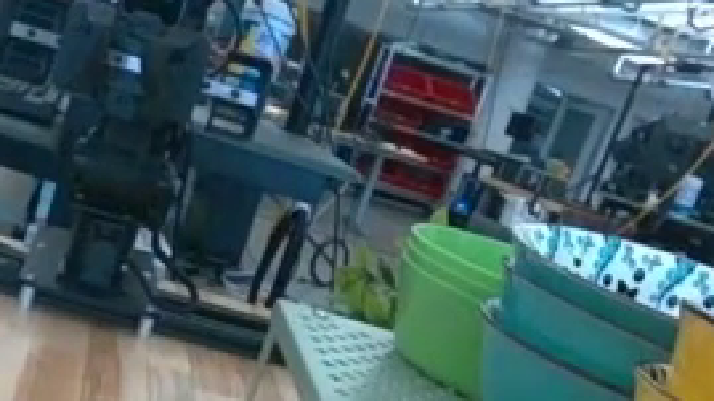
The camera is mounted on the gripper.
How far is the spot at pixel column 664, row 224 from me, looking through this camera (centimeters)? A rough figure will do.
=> I'd say 530cm.
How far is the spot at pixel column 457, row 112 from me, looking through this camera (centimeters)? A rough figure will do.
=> I'd say 508cm.
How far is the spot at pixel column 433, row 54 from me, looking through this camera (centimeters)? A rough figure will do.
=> I'd say 504cm.
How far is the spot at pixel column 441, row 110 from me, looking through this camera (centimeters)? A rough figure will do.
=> I'd say 506cm.
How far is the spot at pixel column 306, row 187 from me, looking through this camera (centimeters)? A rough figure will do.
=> I'd say 139cm.
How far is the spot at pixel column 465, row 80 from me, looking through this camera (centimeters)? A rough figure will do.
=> I'd say 508cm.
